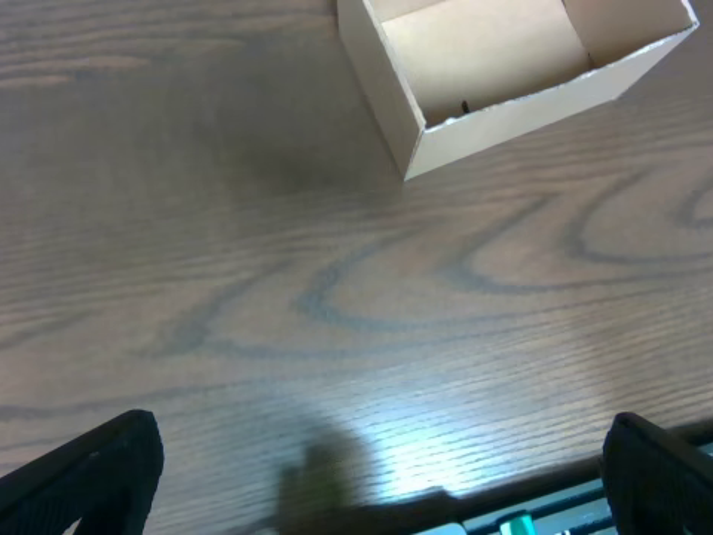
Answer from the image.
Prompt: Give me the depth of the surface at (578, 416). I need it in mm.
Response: 350

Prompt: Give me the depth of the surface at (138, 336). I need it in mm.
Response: 355

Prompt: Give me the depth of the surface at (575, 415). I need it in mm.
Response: 350

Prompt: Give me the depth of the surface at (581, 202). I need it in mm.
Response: 372

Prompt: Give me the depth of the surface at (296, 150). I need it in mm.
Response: 374

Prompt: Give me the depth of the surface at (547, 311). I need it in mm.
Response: 360

